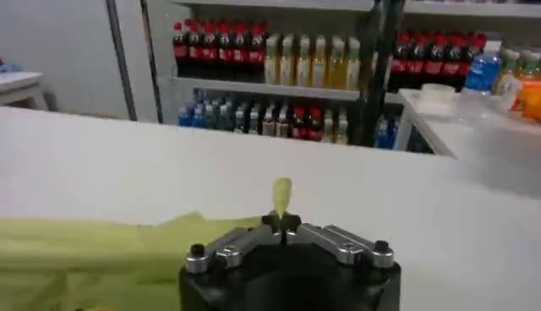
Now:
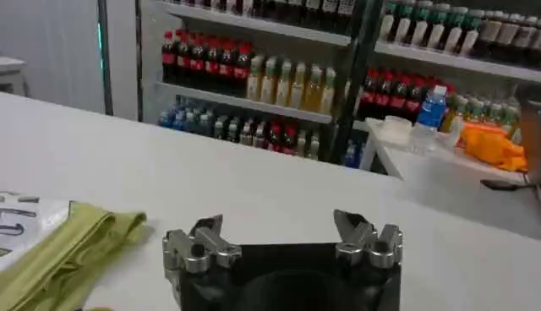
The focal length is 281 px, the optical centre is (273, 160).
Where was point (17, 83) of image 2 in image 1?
[37, 94]
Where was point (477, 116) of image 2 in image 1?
[531, 71]
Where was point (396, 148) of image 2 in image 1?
[438, 120]
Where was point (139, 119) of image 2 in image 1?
[159, 117]
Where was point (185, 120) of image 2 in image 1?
[204, 113]
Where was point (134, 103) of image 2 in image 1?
[152, 102]
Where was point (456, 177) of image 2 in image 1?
[520, 147]
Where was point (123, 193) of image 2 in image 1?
[139, 208]
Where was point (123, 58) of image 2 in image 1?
[138, 57]
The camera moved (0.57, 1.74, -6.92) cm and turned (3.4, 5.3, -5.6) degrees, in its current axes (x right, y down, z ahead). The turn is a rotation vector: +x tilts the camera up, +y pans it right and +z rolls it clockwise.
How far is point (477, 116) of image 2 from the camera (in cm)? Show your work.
Match in image 1: (531, 71)
Lens distortion: small
Corrected for the turn = (531, 71) rotated by (-3.4, -5.3, 5.6) degrees = (490, 117)
Shift in x = 490 - 477 = 13 px
Pixels from centre = 490 - 273 = 217 px
Depth = (focal length * move right - pixels from centre * move ahead) / shift = (281 * 0.57 - 217 * (-6.92)) / 13 = (160.17 - (-1501.64)) / 13 = 1661.81 / 13 = 127.8 cm
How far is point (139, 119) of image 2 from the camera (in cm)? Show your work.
Match in image 1: (159, 117)
Lens distortion: small
Corrected for the turn = (159, 117) rotated by (-3.4, -5.3, 5.6) degrees = (133, 120)
Shift in x = 133 - 139 = -6 px, too small to triangulate
Estimated depth ≈ 136.3 cm
